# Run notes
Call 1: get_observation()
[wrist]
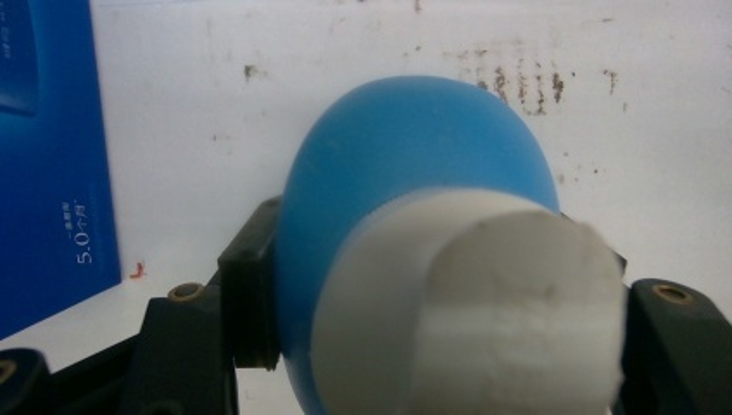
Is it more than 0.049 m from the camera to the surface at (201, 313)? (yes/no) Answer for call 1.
yes
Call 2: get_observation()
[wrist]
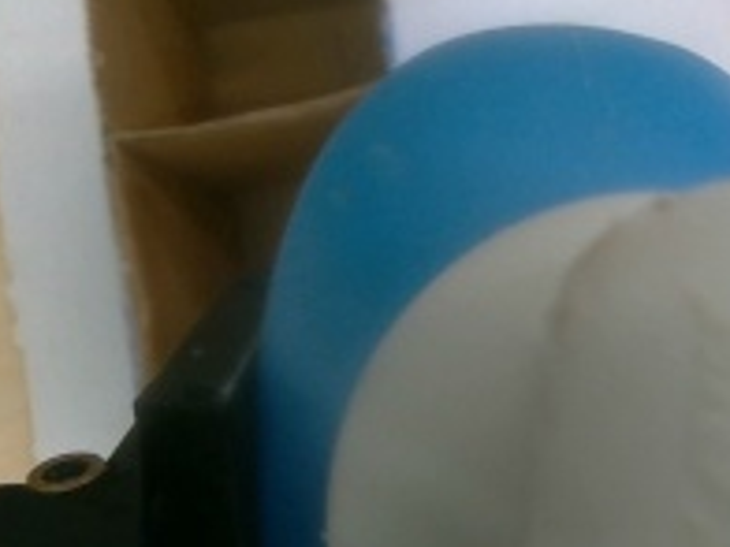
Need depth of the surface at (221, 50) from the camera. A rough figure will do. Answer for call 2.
0.45 m
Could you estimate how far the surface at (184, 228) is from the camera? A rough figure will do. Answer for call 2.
0.34 m
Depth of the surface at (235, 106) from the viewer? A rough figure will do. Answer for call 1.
0.22 m
